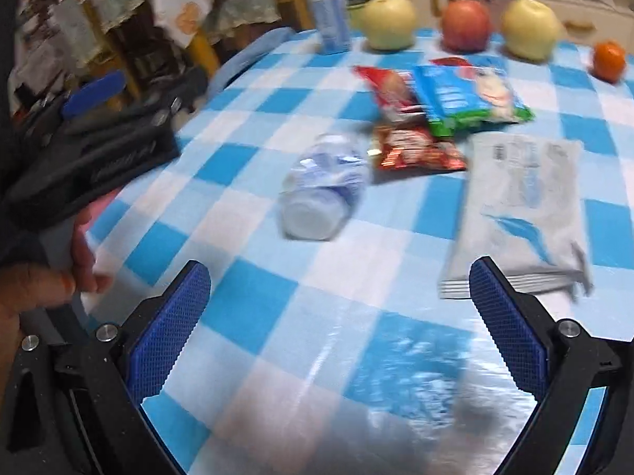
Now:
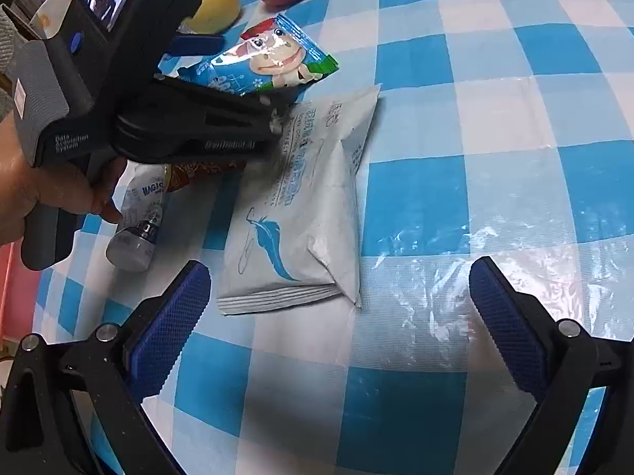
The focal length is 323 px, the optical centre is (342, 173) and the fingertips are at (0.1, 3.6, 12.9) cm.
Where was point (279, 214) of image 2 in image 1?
[525, 214]
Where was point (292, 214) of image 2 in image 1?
[543, 215]
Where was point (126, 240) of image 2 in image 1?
[319, 197]
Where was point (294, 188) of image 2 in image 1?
[536, 197]
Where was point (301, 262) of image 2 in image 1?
[563, 250]
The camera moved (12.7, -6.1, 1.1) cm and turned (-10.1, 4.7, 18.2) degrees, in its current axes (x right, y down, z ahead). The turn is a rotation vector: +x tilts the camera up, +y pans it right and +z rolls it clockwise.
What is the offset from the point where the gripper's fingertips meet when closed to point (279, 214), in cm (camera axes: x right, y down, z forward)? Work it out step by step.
Same point in image 1: (525, 214)
Lens distortion: too large to triangulate
Depth by eye ≈ 16.6 cm
Right of the camera = (x - centre x) × depth / focal length = (279 - 342) × 16.6 / 323 = -3.2 cm
Down from the camera = (y - centre y) × depth / focal length = (214 - 173) × 16.6 / 323 = 2.1 cm
From the fingertips = (right, down, depth) - fingertips = (-3.2, 2.1, 16.6) - (0.1, 3.6, 12.9) = (-3.3, -1.5, 3.7) cm
If I closed now, would that point be between the fingertips? no
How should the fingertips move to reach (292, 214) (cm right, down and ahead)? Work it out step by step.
Same point in image 1: (543, 215)
Lens distortion: too large to triangulate
Depth by eye ≈ 16.0 cm
Right of the camera = (x - centre x) × depth / focal length = (292 - 342) × 16.0 / 323 = -2.5 cm
Down from the camera = (y - centre y) × depth / focal length = (214 - 173) × 16.0 / 323 = 2.0 cm
From the fingertips = (right, down, depth) - fingertips = (-2.5, 2.0, 16.0) - (0.1, 3.6, 12.9) = (-2.6, -1.6, 3.1) cm
If I closed now, would that point be between the fingertips? no
